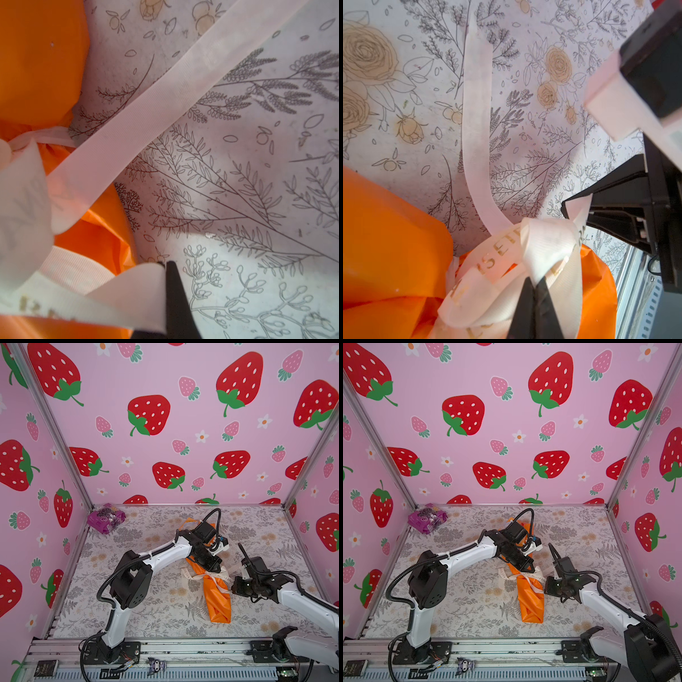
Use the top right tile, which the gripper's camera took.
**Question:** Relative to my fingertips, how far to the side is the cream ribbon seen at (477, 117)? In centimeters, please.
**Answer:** left: 5.2

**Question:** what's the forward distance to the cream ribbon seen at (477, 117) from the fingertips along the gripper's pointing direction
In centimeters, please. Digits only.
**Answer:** 12.3

